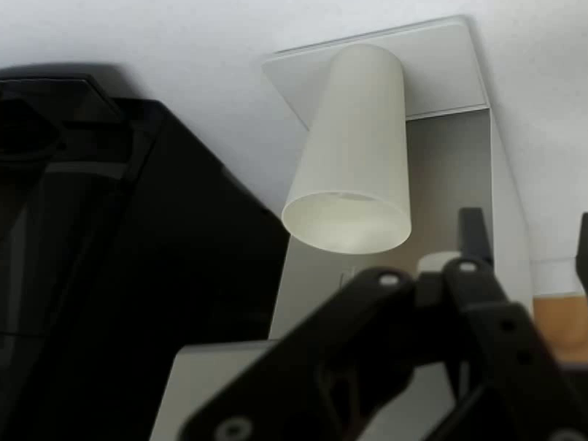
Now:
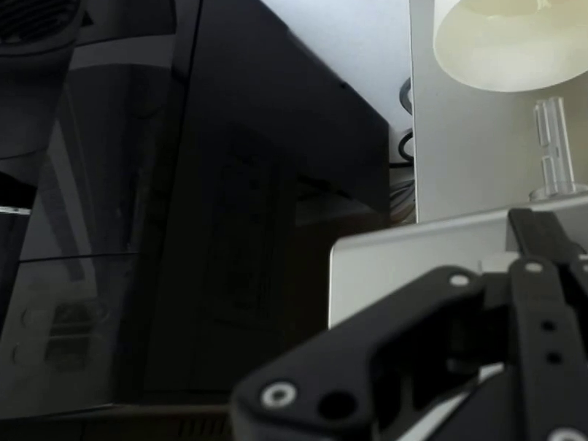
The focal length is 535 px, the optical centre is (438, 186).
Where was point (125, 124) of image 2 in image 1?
[67, 235]
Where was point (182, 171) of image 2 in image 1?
[101, 276]
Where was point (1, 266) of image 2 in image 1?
out of view
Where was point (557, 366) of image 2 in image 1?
on the gripper
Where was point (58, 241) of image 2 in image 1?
out of view
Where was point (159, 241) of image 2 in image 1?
[69, 329]
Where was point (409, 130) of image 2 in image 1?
hidden
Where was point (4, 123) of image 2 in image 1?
out of view
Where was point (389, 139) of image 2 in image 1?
hidden
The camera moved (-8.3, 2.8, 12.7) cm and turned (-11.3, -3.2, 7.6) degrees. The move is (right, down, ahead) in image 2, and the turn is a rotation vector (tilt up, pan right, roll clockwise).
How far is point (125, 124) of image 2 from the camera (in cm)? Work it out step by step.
Same point in image 1: (67, 235)
Lens distortion: small
With the camera's turn undone = (67, 235) rotated by (11.3, 3.2, -7.6) degrees = (114, 174)
Shift in y = 174 - 124 = 50 px
Pixels from centre = 174 - 186 = -12 px
Depth = (focal length · move down - pixels from centre · move ahead) / shift = (535 · 2.8 - (-12) · 12.7) / 50 = (1498 - (-152.4)) / 50 = 1650.4 / 50 = 33.0 cm
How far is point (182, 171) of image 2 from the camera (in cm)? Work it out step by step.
Same point in image 1: (101, 276)
Lens distortion: small
With the camera's turn undone = (101, 276) rotated by (11.3, 3.2, -7.6) degrees = (155, 208)
Shift in y = 208 - 171 = 37 px
Pixels from centre = 208 - 186 = 22 px
Depth = (focal length · move down - pixels from centre · move ahead) / shift = (535 · 2.8 - 22 · 12.7) / 37 = (1498 - 279.4) / 37 = 1218.6 / 37 = 32.9 cm
